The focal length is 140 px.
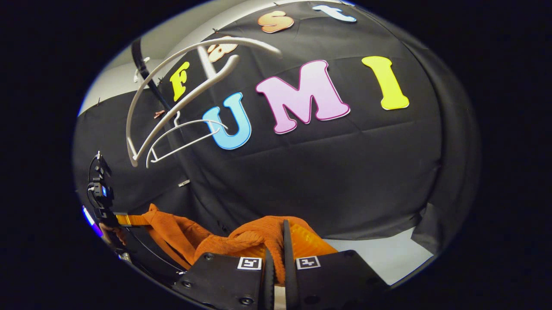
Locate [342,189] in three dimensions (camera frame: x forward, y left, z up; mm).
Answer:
(628, -332, -179)

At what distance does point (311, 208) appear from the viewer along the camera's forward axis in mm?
744

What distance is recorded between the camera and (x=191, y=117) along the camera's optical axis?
77.1cm

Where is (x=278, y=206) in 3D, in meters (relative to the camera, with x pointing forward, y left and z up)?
(0.825, -0.009, -0.347)

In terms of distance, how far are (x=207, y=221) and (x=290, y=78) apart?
1.38 meters

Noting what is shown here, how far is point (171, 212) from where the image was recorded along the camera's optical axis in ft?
2.49

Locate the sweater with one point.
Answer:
[252,237]

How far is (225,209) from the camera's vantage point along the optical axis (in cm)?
105.6

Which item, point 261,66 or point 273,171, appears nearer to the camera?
point 261,66

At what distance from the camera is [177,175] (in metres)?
0.91

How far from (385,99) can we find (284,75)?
0.46 meters

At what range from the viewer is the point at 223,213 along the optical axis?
1.07 m

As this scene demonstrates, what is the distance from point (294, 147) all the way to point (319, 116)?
0.20 m

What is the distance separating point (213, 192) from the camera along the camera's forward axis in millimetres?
1012

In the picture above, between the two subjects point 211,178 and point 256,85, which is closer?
point 256,85

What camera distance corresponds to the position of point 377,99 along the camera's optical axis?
1.309 ft

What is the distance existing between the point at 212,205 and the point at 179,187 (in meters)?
0.35
